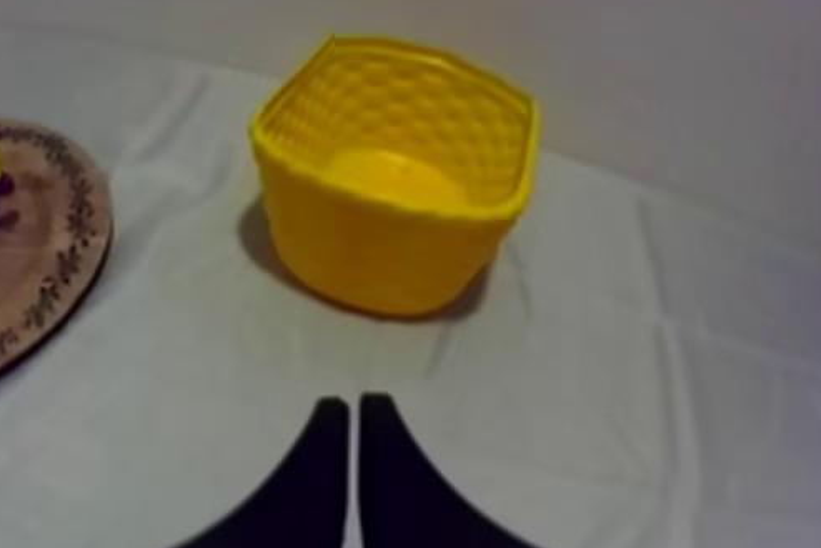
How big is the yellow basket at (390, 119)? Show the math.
True size ~ 17.2 cm
Edge pixels: (261, 111), (504, 233)
Size in the image = sqrt((504 - 261)**2 + (233 - 111)**2) = 272 px
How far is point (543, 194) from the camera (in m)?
0.586
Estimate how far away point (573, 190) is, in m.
0.603
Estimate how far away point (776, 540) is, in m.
0.354
